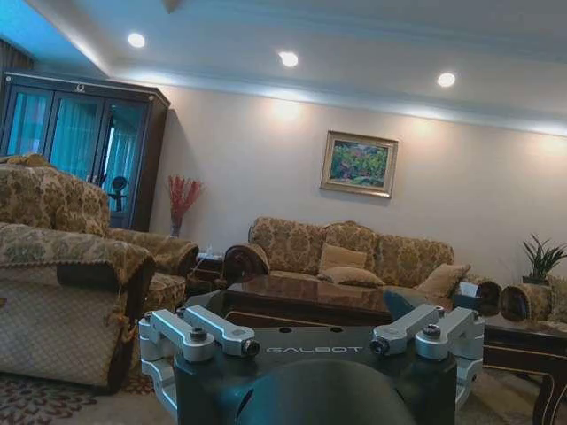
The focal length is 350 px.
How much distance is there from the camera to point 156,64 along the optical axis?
3.932m

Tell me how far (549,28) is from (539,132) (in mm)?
1543

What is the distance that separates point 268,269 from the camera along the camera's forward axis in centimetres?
299.8

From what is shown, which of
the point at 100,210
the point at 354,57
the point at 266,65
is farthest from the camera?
the point at 266,65

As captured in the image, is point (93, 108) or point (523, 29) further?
point (93, 108)

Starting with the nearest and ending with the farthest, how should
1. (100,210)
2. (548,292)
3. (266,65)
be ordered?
(100,210)
(548,292)
(266,65)

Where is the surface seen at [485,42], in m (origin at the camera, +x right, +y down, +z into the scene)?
(1.645, -1.464, 2.865)

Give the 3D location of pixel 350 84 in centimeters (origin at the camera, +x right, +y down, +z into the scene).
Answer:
(70.1, -148.1, 384.0)

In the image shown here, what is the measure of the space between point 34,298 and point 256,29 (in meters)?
2.689

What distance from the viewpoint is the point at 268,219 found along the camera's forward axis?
11.716ft

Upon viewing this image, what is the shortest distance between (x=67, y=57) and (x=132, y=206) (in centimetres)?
175.1

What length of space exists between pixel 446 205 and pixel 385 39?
189.2 centimetres

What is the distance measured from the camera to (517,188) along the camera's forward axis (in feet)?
12.645

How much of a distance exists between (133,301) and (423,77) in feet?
10.987

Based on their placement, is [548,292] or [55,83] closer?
[548,292]

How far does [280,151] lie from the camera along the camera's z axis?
388.6cm

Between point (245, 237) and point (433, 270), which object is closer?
point (433, 270)

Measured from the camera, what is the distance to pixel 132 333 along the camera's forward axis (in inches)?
60.26

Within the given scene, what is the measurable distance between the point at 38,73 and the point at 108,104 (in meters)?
0.782

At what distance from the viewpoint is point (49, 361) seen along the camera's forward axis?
4.808ft

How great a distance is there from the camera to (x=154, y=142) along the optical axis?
12.021 feet

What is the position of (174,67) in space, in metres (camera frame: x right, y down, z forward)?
(-1.281, -1.718, 3.940)

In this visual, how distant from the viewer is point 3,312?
1.511 metres
